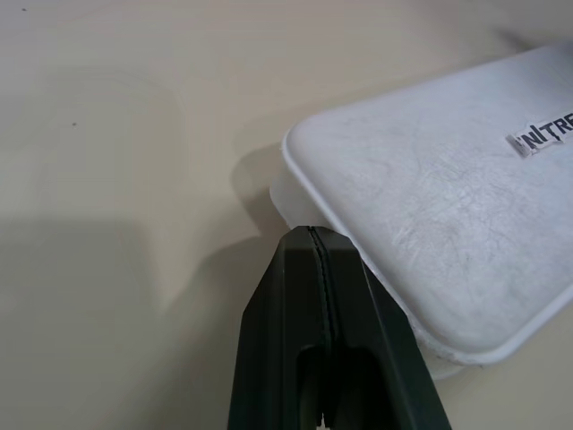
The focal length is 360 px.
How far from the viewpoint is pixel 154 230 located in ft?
0.35

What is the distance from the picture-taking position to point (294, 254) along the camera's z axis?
72 mm

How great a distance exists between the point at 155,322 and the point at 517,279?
0.10m

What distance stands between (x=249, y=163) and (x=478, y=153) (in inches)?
3.01

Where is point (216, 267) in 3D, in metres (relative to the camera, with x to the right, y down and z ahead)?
(-0.021, 0.015, 0.105)

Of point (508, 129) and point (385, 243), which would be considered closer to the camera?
point (385, 243)

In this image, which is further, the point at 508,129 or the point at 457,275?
the point at 508,129

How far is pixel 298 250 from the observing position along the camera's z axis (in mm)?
73

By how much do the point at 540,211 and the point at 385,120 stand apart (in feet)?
0.18

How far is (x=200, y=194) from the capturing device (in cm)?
11.7

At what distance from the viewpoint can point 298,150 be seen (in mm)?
99

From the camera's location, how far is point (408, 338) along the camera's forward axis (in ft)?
0.20

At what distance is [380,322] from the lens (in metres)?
0.06

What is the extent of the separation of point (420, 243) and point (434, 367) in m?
0.03

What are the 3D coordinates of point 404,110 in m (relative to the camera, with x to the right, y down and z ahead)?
(0.039, -0.035, 0.117)

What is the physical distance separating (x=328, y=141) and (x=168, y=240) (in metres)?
0.06

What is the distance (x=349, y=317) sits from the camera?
61 mm

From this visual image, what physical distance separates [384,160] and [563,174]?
2.56 inches

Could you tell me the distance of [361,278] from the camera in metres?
0.07

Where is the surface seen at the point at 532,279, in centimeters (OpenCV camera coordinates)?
(6.4, 1.6, 9.1)
